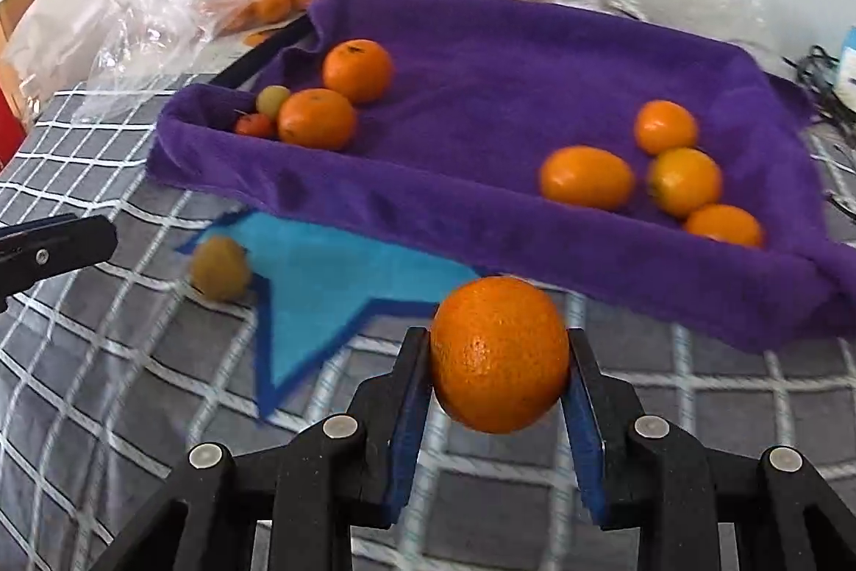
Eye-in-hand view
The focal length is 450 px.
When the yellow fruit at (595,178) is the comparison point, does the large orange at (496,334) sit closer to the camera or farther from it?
Closer
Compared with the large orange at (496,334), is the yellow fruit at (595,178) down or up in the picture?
Up
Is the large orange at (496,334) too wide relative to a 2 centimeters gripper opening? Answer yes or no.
Yes
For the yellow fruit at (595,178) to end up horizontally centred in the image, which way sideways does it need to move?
Left
